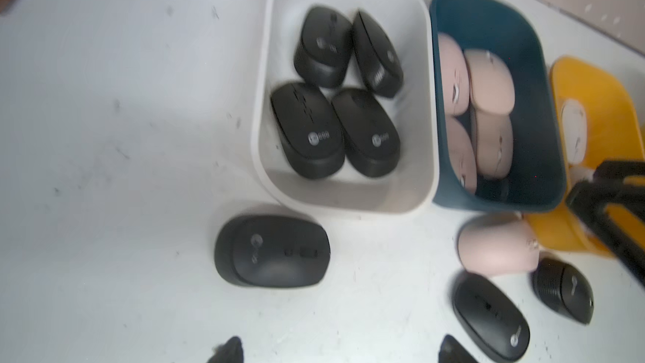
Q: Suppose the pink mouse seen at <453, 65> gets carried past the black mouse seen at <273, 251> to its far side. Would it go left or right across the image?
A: Left.
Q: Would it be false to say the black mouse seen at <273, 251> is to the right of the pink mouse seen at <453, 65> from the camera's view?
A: Yes.
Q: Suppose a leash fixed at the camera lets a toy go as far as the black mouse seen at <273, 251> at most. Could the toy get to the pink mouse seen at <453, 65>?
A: No.
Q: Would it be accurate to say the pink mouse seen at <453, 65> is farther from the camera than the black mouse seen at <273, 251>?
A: Yes.
